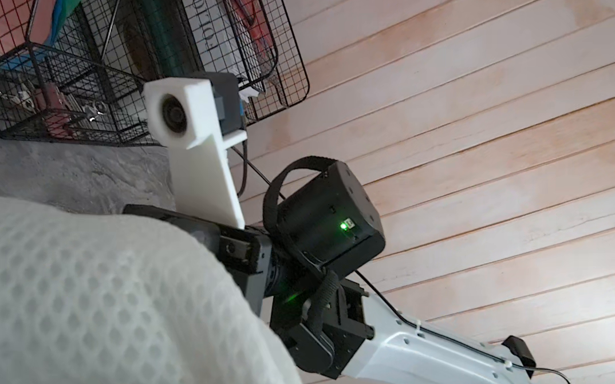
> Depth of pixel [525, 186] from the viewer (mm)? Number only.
720
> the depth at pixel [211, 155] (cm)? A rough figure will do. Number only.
19
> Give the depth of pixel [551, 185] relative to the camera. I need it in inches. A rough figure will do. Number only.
28
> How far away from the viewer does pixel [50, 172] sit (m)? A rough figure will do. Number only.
0.40
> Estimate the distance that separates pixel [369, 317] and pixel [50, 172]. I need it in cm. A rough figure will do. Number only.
36
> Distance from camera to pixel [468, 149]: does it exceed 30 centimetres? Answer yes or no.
yes
